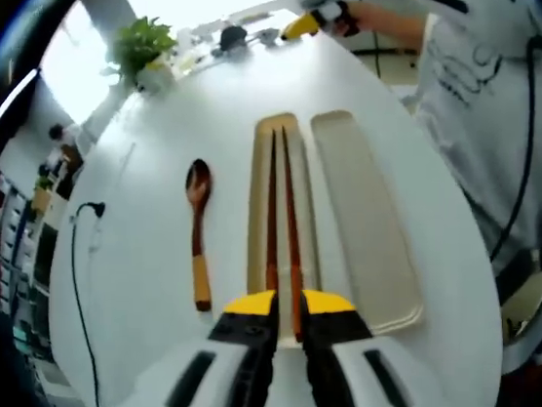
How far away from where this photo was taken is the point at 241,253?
0.18 meters

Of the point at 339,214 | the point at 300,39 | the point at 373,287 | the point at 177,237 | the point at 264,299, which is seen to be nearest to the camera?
the point at 264,299

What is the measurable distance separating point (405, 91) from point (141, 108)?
2.881ft

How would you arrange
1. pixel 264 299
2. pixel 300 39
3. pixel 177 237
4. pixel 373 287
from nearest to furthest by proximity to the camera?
pixel 264 299 < pixel 373 287 < pixel 177 237 < pixel 300 39

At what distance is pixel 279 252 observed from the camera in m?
0.17

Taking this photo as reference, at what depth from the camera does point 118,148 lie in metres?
0.50

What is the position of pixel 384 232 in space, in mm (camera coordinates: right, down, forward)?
(93, 24, 148)

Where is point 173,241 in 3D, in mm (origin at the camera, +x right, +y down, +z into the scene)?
(-118, 45, 221)

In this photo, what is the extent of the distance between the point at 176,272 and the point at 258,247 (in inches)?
4.00

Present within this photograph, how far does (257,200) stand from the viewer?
207mm

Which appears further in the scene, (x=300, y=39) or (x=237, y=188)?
(x=300, y=39)

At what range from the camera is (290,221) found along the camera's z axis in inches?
7.20

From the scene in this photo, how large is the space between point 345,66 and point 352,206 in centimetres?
29.4

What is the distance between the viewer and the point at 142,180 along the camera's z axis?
0.32 meters

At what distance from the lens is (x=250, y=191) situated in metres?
0.20

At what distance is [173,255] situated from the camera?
0.21 metres

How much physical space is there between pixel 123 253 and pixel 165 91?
644 millimetres

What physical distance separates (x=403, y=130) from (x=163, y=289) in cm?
33.1

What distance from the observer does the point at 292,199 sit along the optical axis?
0.19m

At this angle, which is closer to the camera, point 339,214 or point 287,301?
point 287,301

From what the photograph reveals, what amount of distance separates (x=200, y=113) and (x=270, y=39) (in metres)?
0.37

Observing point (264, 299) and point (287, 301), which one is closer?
point (264, 299)

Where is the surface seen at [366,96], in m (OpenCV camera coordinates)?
(0.132, -0.154, 0.239)
